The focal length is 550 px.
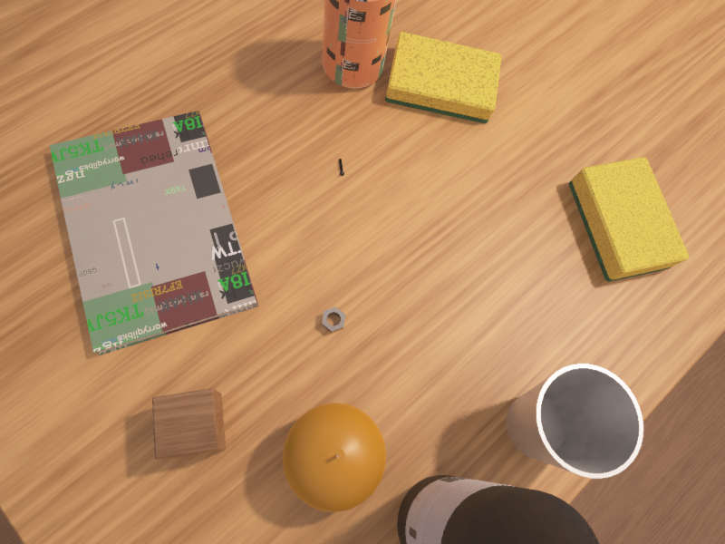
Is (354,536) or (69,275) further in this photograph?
(69,275)

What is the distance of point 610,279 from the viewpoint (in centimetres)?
52.0

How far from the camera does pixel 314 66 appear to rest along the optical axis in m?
0.57

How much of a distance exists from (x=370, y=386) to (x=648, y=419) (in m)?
1.12

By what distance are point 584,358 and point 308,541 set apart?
0.29m

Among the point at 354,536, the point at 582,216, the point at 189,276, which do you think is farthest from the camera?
the point at 582,216

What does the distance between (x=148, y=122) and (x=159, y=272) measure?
0.492ft

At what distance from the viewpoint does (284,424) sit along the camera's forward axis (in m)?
0.46

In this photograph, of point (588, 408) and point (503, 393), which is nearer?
point (588, 408)

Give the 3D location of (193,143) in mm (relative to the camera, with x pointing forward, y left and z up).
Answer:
(514, 159, 120)

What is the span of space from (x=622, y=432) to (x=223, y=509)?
31.0 centimetres

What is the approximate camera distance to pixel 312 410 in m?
0.42

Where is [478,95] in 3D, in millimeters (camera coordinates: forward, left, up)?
(546, -115, 176)

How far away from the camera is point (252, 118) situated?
0.54 m

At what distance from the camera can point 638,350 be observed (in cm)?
50.6

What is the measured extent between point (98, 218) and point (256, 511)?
0.931ft

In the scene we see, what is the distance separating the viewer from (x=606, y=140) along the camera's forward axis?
575 mm

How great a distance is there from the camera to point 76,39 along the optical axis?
1.814 ft

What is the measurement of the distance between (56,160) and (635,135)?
57.5 cm

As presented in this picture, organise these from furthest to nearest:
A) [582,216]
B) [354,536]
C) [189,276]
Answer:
[582,216] → [189,276] → [354,536]

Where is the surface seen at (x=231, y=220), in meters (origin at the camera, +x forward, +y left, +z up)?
(0.494, 0.118, 0.046)

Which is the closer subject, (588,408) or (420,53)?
(588,408)

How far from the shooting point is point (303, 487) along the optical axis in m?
0.39
